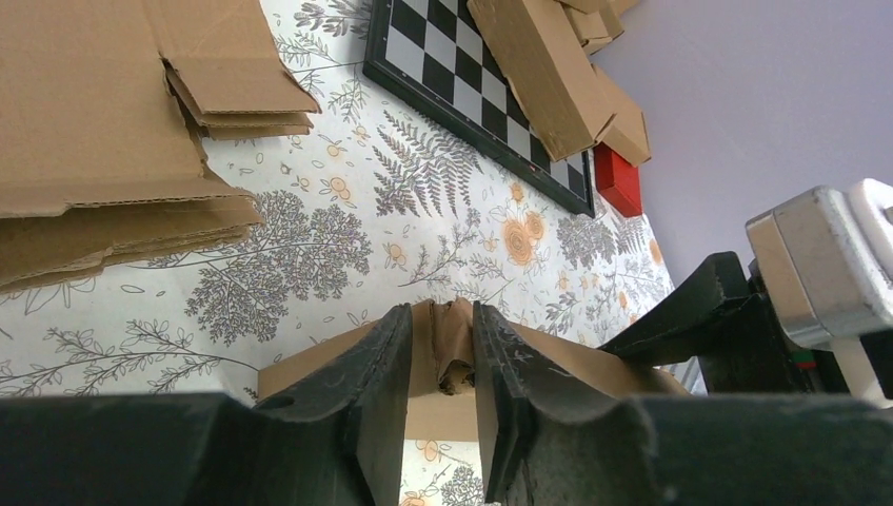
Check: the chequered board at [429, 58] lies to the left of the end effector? yes
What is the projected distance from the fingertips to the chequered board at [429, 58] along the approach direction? 282 mm
